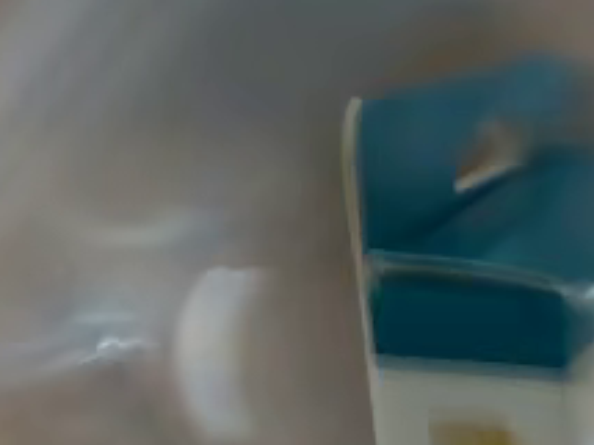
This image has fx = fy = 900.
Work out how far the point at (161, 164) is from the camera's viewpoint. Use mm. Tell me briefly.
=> 201 millimeters from the camera.
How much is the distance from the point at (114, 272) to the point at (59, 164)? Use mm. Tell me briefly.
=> Somewhere around 29 millimeters.
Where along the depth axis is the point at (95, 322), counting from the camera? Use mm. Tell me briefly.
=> About 212 millimeters from the camera.
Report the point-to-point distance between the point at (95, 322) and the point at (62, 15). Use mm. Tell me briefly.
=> Looks like 72 millimeters.
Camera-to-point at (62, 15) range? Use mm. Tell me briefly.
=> Looks like 206 millimeters.
